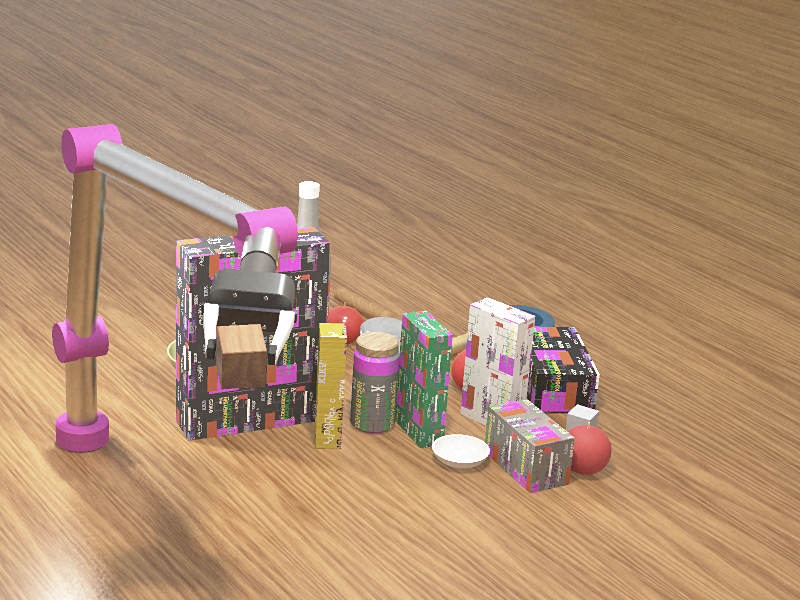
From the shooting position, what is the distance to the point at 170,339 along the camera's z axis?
96.05 inches

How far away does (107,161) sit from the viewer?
1863 millimetres

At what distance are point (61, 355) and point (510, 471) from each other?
63.4 centimetres

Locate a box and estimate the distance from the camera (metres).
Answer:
[330,385], 2.102 metres

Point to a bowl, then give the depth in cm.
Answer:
(460, 450), 215.4 cm

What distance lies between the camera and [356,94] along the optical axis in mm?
3819

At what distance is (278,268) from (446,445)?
1.142 feet

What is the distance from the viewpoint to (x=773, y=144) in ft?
11.965

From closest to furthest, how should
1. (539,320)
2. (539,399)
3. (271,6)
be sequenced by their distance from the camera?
1. (539,399)
2. (539,320)
3. (271,6)

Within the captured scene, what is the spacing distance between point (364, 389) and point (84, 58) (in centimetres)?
211.1

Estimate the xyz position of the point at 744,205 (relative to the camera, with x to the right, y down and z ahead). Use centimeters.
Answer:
(73.3, -20.1, 322.2)

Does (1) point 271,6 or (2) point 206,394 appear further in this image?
(1) point 271,6

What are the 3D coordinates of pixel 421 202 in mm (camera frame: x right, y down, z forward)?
(44, -200, 3112)

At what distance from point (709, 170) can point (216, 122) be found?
1139mm

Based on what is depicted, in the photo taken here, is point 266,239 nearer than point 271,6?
Yes

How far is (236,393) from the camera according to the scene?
7.022ft

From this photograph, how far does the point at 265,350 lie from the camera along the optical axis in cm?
157.6

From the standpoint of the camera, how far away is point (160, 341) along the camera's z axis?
243.1 cm

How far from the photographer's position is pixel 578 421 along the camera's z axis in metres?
2.207
